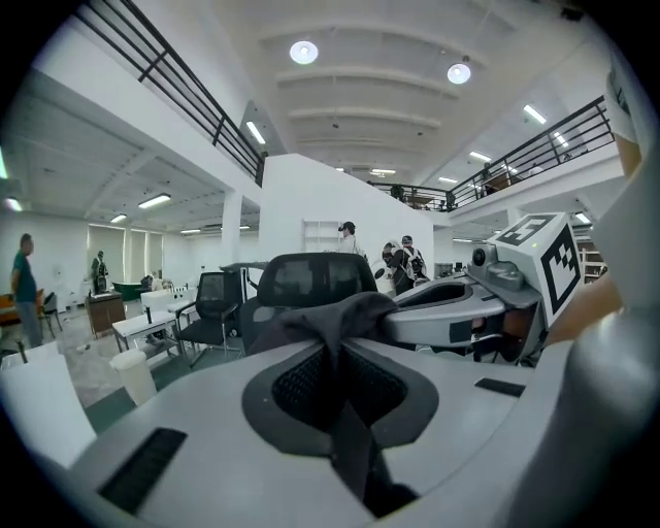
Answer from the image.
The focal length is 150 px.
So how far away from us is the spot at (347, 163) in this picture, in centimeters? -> 696.7 centimeters
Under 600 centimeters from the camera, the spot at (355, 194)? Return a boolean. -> true
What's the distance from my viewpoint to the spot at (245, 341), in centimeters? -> 43.0 centimeters
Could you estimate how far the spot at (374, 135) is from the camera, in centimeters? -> 501.4 centimeters
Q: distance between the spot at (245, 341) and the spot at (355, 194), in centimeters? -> 330.0 centimeters
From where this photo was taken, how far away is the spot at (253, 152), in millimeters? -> 2892 millimeters
